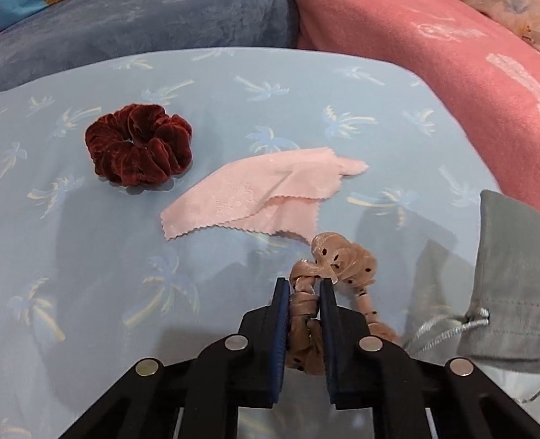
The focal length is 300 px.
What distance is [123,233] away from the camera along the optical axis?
0.560ft

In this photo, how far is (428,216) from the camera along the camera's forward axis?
199 mm

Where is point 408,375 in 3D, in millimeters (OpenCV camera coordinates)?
(33, 40, 60)

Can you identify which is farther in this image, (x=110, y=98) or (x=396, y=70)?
(x=396, y=70)

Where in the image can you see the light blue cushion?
(37, 263)

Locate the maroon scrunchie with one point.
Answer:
[140,142]

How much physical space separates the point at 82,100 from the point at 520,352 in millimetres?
371

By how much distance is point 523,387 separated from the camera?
126mm

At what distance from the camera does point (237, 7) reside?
454 millimetres

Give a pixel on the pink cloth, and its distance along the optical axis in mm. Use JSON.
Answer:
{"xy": [262, 195], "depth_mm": 188}

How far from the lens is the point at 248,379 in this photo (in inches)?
2.78

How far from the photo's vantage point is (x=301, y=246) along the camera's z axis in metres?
0.178

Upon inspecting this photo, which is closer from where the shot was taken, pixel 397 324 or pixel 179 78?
pixel 397 324

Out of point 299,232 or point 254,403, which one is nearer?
point 254,403

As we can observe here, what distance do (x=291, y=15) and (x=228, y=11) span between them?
0.493 feet

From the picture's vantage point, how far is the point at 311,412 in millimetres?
128

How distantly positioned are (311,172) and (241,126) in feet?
0.238

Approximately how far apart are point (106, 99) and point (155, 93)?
53mm

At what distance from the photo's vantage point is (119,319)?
0.144 metres

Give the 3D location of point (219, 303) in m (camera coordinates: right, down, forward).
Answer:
(-0.028, 0.046, 0.155)

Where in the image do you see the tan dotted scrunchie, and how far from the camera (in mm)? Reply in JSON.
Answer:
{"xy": [339, 265], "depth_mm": 128}
